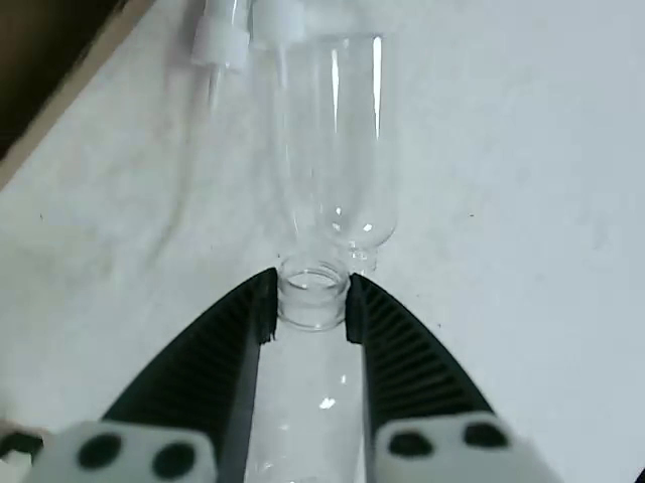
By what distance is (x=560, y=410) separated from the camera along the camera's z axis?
0.322 meters

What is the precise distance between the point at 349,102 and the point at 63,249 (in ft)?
0.508

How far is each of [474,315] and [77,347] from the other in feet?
0.732

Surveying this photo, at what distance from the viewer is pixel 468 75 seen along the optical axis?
0.809 feet

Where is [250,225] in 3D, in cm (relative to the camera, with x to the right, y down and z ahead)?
(-4.2, -0.8, 23.4)

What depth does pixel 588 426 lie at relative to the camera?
33.3cm

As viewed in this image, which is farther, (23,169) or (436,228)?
(436,228)

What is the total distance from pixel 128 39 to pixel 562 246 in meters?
0.271

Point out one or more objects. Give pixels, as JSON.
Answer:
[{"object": "clear bottle", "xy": [303, 404]}]

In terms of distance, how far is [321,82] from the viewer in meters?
0.226

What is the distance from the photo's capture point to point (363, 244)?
25.3cm

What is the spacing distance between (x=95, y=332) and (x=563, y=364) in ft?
0.966

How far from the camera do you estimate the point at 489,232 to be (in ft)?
0.901

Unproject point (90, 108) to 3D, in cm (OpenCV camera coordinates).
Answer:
(-10.8, -6.0, 20.4)

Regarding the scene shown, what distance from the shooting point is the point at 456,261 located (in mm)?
273

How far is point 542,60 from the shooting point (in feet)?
0.844
